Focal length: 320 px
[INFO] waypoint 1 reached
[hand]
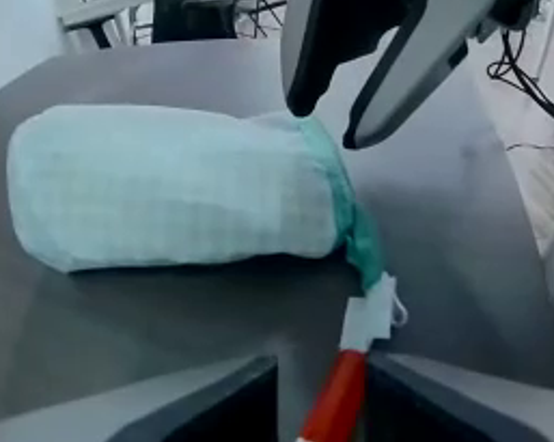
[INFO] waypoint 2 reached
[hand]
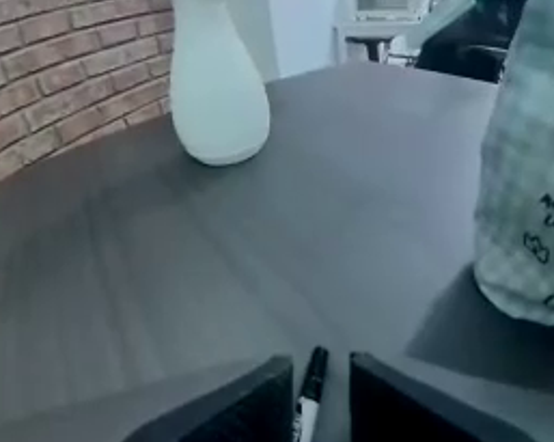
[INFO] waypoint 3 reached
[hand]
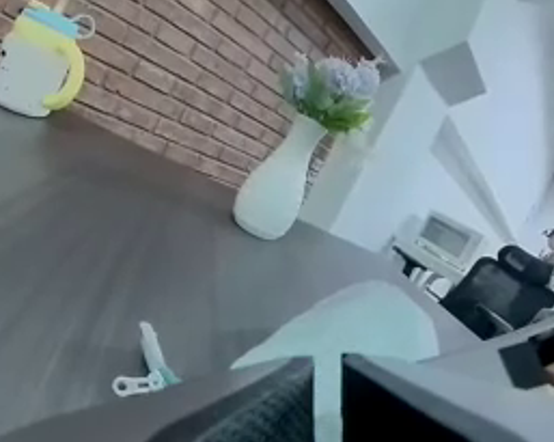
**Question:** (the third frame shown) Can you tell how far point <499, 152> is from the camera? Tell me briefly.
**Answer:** The range from the camera to point <499, 152> is 2.36 m.

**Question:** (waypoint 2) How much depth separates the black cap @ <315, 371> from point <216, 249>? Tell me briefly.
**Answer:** From the camera, point <216, 249> is more distant than the black cap @ <315, 371> by 0.09 m.

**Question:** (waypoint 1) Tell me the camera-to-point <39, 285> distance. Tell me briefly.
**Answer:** The distance between the lens and point <39, 285> is 0.18 m.

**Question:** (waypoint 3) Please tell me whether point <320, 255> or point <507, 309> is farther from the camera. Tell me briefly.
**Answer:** Between point <320, 255> and point <507, 309>, the more distant from the lens is point <507, 309>.

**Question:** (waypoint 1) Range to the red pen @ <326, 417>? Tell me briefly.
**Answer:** The red pen @ <326, 417> sits 0.11 m from the camera.

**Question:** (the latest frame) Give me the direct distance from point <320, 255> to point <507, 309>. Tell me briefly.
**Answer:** As the crow flies, point <320, 255> to point <507, 309> is 1.35 m.

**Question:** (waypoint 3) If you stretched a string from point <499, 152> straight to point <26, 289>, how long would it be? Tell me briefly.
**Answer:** Taking depth into account, point <499, 152> and point <26, 289> are 3.04 m apart.

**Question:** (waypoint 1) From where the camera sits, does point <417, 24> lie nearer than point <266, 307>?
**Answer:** Yes

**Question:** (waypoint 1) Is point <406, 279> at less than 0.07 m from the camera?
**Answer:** No

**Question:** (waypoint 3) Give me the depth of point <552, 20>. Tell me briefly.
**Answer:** The distance between the lens and point <552, 20> is 1.99 m.

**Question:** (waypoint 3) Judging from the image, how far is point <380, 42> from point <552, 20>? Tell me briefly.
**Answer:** The distance separating point <380, 42> and point <552, 20> is roughly 2.51 m.

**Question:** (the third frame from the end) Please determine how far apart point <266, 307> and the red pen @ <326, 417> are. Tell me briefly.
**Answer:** Point <266, 307> and the red pen @ <326, 417> are 0.06 m apart.

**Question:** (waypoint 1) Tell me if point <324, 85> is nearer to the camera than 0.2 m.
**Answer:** Yes

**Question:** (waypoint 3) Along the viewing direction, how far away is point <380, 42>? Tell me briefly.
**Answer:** From where the picture was taken, point <380, 42> is about 1.08 m away.

